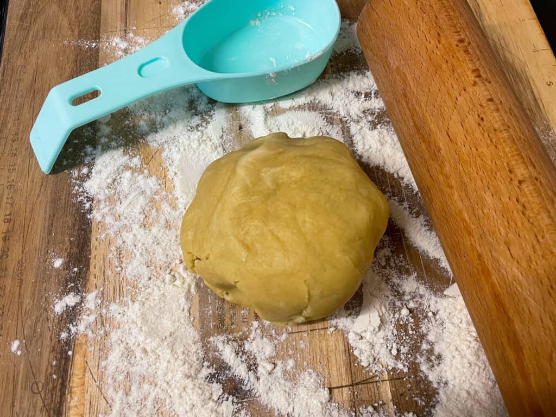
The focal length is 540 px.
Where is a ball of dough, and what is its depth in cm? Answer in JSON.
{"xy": [284, 226], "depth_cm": 28.0}
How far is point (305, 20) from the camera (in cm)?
39.3
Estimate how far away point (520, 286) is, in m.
0.256
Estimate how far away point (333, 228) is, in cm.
27.9
